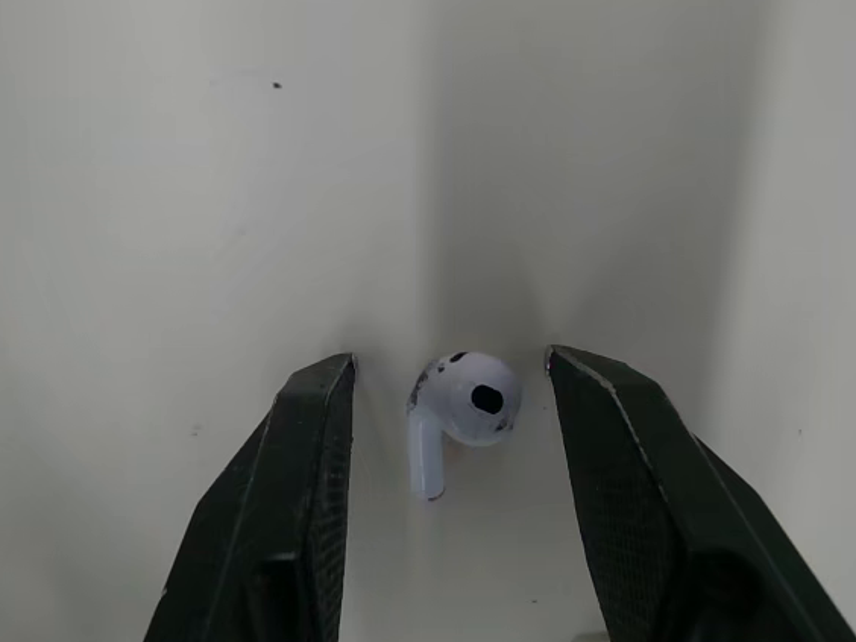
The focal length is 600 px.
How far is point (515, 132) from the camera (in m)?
0.09
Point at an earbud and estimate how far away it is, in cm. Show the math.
Pixel: (466, 395)
Endpoints: (417, 380), (474, 445)
Size in the image = √((474 − 417)² + (445 − 380)²) = 86 px
Real size ≈ 1.4 cm
Distance from the camera = focal length × real size / size in the image = 600 × 1.4 / 86 = 9.8 cm
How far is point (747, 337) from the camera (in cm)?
10.2
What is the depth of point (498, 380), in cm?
9.6
